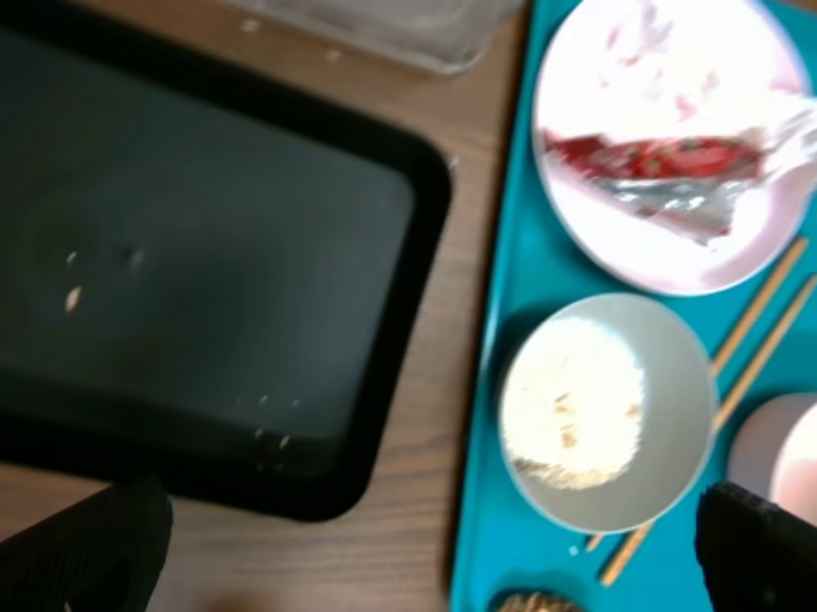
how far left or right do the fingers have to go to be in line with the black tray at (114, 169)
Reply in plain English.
From here, 15.0 cm left.
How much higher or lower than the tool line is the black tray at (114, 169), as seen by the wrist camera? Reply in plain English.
About 1.7 cm up.
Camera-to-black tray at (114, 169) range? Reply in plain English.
Somewhere near 25.7 cm.
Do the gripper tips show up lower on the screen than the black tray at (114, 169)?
Yes.
